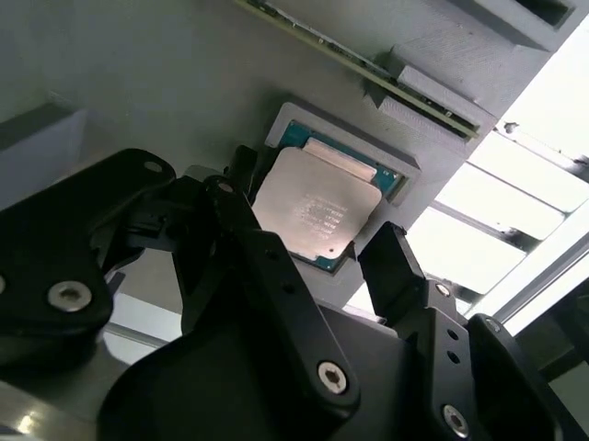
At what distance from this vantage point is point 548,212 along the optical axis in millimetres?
164

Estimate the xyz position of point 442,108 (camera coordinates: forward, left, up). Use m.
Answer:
(0.113, -0.046, 0.034)

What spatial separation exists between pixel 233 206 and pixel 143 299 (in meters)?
0.120

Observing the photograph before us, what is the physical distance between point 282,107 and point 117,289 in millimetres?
135

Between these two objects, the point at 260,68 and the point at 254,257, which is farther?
the point at 260,68

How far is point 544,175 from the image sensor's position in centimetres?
15.4

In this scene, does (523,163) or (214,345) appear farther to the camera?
(523,163)

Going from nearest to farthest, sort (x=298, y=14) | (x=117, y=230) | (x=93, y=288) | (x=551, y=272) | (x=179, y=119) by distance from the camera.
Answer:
(x=93, y=288) < (x=117, y=230) < (x=298, y=14) < (x=179, y=119) < (x=551, y=272)

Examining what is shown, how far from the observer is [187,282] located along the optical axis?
10.1cm

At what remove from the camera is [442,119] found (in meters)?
0.112

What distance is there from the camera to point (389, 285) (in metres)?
0.125

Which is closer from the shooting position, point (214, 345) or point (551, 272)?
point (214, 345)

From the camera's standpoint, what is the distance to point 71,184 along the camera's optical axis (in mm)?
82

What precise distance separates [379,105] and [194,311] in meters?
0.081

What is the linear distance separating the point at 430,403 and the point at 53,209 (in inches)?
3.24

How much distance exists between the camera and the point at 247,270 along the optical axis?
0.082 meters

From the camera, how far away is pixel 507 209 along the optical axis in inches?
6.45

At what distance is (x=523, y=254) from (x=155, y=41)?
186mm

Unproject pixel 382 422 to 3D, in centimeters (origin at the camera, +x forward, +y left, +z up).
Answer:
(6.5, -1.6, -3.7)

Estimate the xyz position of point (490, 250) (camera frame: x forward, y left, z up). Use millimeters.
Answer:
(175, -95, -15)

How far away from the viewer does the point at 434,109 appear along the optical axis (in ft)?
0.359

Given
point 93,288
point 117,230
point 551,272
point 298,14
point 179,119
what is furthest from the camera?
point 551,272

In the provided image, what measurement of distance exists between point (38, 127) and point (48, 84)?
24 mm
